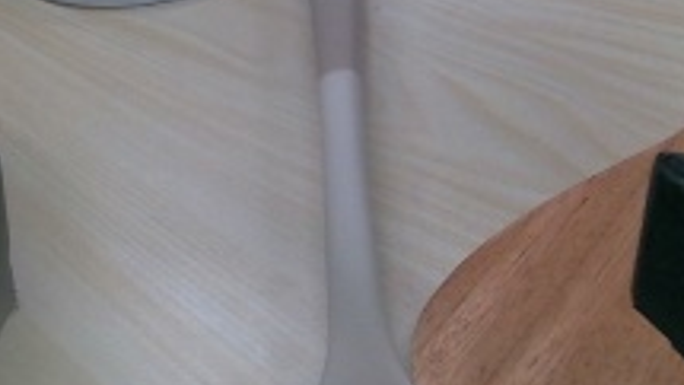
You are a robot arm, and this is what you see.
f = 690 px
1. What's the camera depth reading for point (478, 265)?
19.7 cm
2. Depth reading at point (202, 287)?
21.0 cm
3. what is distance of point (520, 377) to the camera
17.9 cm
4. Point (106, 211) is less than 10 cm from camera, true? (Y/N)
N
